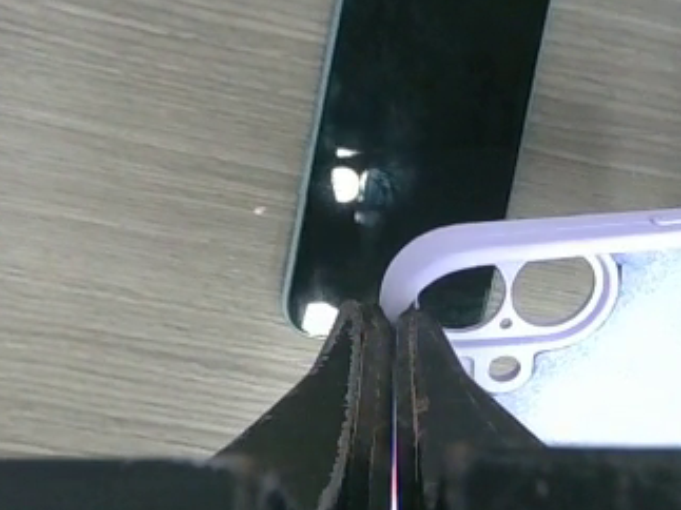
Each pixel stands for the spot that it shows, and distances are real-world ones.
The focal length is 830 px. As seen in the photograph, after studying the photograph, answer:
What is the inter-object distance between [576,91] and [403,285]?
171 millimetres

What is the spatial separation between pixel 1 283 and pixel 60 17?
89mm

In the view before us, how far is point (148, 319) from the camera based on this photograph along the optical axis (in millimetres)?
288

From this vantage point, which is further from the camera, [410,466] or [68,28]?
[68,28]

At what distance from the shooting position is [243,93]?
0.28m

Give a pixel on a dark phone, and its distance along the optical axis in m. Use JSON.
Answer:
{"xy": [418, 106], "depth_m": 0.272}

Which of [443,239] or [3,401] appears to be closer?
[443,239]

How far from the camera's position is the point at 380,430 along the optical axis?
0.09 m

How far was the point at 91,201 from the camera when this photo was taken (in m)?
0.28

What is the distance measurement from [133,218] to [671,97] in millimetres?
191

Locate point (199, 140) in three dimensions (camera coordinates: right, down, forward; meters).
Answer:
(-0.046, -0.038, 0.278)

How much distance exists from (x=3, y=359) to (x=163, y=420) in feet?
0.19

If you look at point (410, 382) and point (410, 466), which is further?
point (410, 382)

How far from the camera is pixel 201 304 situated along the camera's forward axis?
0.29 m

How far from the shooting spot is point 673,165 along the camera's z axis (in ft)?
0.95

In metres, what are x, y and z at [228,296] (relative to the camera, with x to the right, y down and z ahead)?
(-0.038, 0.014, 0.288)

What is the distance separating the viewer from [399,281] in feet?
0.46

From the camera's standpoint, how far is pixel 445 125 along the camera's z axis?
274 millimetres
